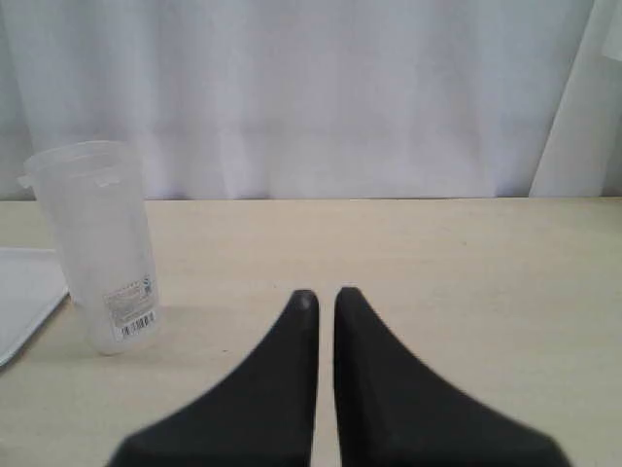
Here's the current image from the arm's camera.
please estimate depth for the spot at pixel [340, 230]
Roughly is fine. Around 64 centimeters
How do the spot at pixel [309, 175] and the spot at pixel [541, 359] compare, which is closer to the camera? The spot at pixel [541, 359]
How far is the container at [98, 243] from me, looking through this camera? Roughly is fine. Around 38 centimeters
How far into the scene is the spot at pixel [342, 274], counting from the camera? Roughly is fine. Around 54 centimeters
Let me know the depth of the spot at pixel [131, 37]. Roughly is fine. Around 61 centimeters
